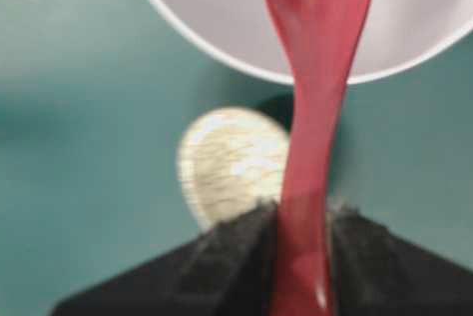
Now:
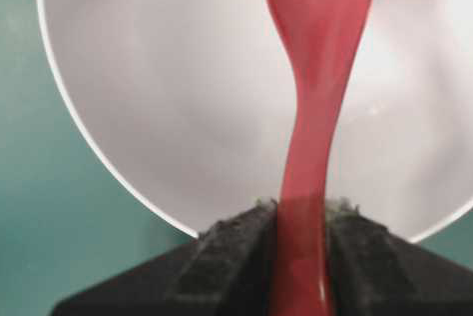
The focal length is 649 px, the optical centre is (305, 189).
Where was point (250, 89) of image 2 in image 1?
out of view
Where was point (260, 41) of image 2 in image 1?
out of view
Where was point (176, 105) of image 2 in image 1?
out of view
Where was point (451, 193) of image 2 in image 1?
[463, 9]
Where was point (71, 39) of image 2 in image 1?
out of view
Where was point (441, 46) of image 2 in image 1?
out of view
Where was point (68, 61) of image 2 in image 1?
out of view
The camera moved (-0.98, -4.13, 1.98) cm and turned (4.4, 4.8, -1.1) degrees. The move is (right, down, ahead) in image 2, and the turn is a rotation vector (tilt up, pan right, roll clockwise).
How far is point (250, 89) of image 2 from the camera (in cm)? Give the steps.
Same point in image 1: out of view, so can't triangulate
Estimated depth ≈ 24.0 cm
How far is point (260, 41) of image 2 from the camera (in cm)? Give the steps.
Same point in image 1: out of view, so can't triangulate
Estimated depth ≈ 23.7 cm
